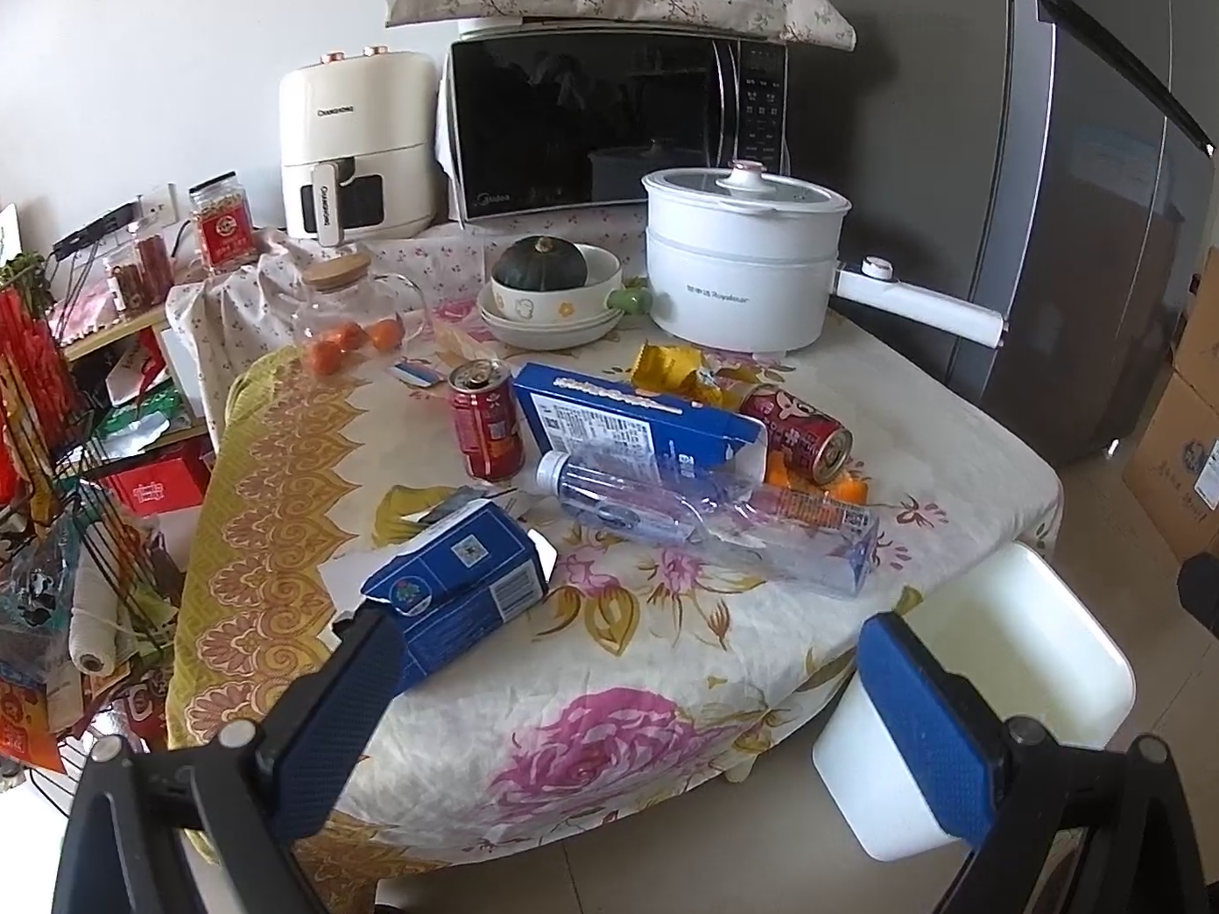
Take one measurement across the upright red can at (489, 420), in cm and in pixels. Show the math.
Physical span ≈ 4.9 cm
Edges: (454, 427), (517, 415)
Span in the image = √((517 − 454)² + (427 − 415)²) = 64 px
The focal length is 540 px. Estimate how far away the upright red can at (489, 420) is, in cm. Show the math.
Distance from the camera = focal length × physical span / span in the image = 540 × 4.9 / 64 = 41.3 cm
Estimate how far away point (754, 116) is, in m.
0.610
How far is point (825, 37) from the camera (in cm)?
50.6
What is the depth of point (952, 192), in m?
0.561
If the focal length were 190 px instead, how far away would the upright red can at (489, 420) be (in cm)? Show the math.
Distance from the camera = focal length × physical span / span in the image = 190 × 4.9 / 64 = 14.5 cm
